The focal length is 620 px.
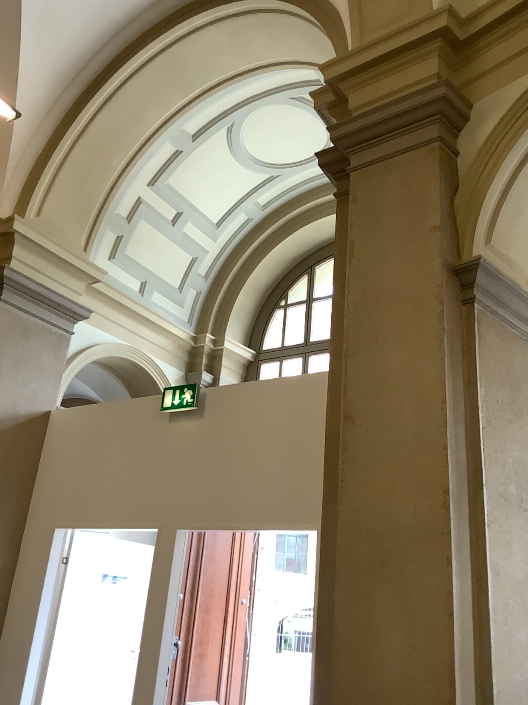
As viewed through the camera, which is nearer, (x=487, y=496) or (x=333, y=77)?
(x=487, y=496)

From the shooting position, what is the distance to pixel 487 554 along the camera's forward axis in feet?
9.11

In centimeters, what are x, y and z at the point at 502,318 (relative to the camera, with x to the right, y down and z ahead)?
(124, -18, 323)

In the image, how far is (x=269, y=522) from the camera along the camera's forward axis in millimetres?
4254

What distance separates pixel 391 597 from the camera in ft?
8.66

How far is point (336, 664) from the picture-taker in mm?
2731

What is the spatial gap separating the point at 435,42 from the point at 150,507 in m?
3.79

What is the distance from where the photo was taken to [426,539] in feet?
8.72

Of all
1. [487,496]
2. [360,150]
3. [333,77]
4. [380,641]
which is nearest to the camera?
[380,641]

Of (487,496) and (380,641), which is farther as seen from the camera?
(487,496)

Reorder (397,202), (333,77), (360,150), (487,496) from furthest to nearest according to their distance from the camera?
(333,77) → (360,150) → (397,202) → (487,496)

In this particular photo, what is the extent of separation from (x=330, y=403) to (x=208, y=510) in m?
1.82

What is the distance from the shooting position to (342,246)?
3.52m

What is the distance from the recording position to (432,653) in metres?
2.48

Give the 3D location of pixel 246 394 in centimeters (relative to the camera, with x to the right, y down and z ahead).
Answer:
(-13, 33, 481)

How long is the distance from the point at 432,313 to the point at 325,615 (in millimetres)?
1532

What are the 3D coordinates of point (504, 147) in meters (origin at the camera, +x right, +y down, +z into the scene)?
(1.28, -1.09, 3.28)

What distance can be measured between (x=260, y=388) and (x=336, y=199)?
5.45 ft

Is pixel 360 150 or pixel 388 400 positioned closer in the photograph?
pixel 388 400

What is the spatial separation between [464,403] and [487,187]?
1.23 m

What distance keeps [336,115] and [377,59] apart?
0.40 m

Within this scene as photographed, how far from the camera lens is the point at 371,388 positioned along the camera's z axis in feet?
10.1

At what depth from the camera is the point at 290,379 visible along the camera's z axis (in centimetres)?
461
